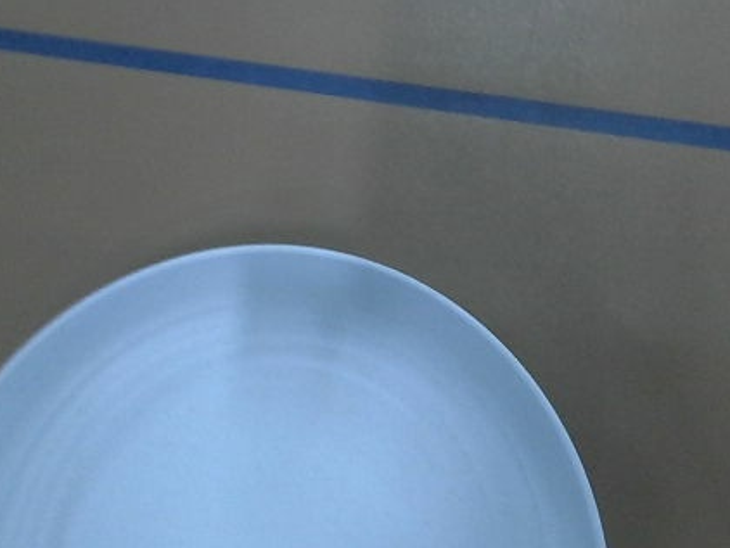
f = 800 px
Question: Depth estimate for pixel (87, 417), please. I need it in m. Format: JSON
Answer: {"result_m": 0.297}

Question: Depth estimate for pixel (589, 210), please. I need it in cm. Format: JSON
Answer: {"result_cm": 30.6}

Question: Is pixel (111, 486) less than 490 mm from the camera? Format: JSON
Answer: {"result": true}

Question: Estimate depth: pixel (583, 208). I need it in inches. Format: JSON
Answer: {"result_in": 12.1}

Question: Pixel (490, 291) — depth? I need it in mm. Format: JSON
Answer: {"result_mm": 304}

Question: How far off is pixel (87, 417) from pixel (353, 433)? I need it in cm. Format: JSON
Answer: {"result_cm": 9.6}

